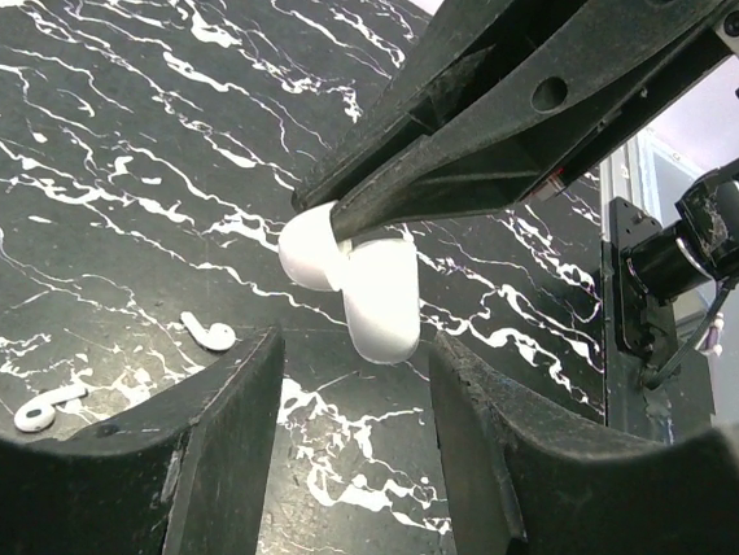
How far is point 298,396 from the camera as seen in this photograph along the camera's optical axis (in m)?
0.298

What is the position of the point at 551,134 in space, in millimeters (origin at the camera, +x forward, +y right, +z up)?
(161, 58, 45)

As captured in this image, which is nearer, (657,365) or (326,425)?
(326,425)

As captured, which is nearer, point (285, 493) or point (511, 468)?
point (511, 468)

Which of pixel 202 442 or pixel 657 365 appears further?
pixel 657 365

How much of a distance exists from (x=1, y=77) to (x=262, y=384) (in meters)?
0.316

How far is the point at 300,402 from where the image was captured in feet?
0.971

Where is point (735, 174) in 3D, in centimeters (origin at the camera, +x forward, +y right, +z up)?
(40.1, 28.9, 8.1)

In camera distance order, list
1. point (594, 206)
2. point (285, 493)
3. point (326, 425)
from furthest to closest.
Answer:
1. point (594, 206)
2. point (326, 425)
3. point (285, 493)

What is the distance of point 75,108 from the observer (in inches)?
12.70

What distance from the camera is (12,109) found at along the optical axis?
30.3 cm

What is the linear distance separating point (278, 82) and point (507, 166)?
304 mm

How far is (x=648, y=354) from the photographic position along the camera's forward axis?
455 millimetres

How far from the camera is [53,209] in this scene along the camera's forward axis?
285mm

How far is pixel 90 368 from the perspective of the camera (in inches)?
10.02

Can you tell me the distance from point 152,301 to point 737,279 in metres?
0.447

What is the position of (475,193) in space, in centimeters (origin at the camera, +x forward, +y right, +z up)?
(18.3, 3.8, 3.0)

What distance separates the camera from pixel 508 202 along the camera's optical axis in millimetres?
190

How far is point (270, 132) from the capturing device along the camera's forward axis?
0.388m

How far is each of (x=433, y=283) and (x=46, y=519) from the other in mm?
352

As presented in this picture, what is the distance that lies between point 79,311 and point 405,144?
0.205 m

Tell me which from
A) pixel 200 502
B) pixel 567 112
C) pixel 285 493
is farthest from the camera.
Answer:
pixel 285 493

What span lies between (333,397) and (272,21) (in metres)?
0.344
